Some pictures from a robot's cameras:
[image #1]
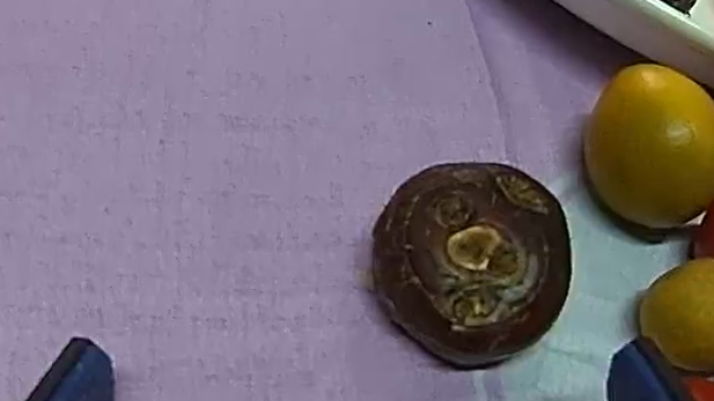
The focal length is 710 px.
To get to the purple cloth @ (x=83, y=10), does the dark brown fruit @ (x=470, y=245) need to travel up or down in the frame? Up.
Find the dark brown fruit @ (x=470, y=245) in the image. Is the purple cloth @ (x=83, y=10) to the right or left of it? Left.
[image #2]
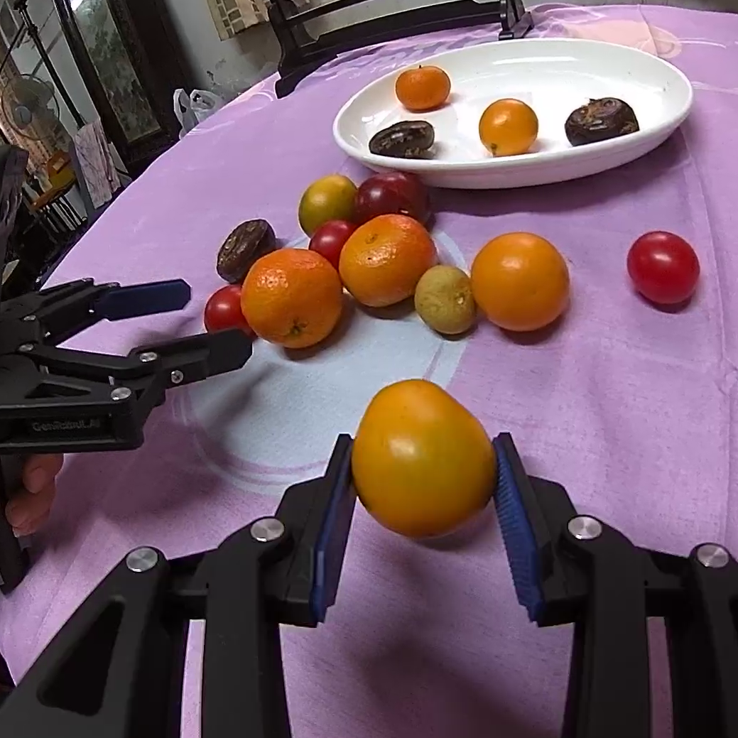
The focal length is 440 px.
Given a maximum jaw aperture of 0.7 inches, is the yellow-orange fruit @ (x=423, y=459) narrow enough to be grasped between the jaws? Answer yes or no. No.
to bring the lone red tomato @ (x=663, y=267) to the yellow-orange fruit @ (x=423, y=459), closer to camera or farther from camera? Closer.
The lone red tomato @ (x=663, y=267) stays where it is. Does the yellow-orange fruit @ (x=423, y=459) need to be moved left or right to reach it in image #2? Right.
